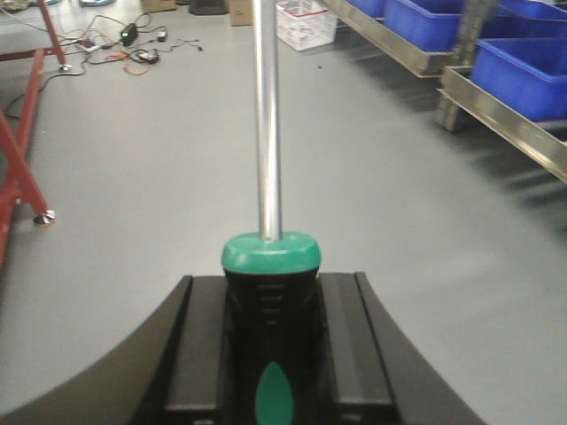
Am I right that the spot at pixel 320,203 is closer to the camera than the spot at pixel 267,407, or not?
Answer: no
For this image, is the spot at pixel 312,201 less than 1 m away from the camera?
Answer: no
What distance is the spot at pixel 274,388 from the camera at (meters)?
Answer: 0.10 m
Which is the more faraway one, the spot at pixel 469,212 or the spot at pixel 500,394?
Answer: the spot at pixel 469,212
